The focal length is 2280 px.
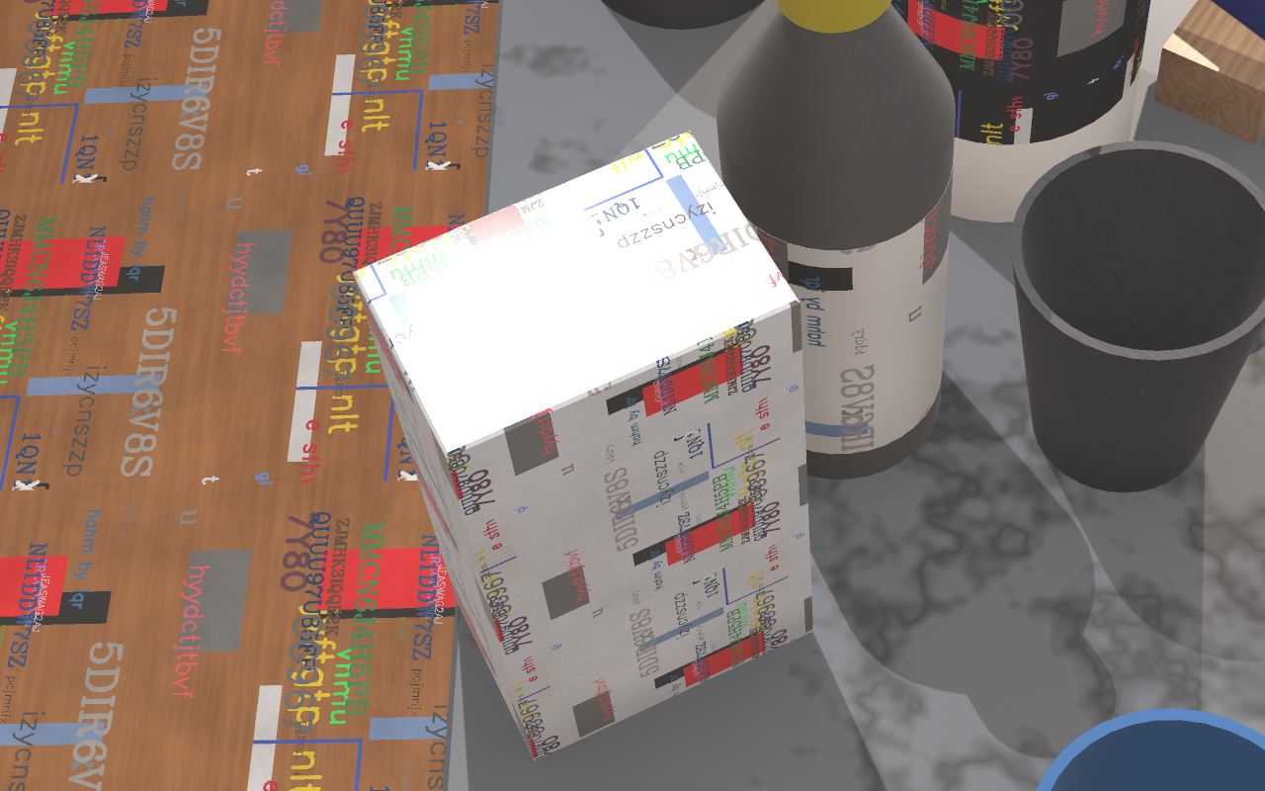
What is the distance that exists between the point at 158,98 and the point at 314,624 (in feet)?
1.521

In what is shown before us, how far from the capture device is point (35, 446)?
151.3 cm

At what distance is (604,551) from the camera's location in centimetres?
58.1

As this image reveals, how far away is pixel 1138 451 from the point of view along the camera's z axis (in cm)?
66.1

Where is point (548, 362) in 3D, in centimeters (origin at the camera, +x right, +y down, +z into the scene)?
(-2.0, -0.8, 52.8)

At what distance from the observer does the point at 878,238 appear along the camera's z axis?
0.600 m

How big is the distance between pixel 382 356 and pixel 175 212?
1085 mm

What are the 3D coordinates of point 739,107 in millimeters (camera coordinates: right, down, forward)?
(28, -75, 590)

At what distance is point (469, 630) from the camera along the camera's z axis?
0.682 meters

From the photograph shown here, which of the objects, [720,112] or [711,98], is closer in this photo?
[720,112]

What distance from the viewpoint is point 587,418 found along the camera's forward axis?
530 millimetres

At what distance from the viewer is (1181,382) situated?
0.622 m

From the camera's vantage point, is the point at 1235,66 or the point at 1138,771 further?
the point at 1235,66

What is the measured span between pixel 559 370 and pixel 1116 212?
217 millimetres

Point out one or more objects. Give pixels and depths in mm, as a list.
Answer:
- cup (1137,286): 690 mm

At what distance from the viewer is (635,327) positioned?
0.531 m

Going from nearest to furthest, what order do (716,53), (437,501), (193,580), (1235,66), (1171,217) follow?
(437,501)
(1171,217)
(1235,66)
(716,53)
(193,580)

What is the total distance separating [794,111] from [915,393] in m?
0.129
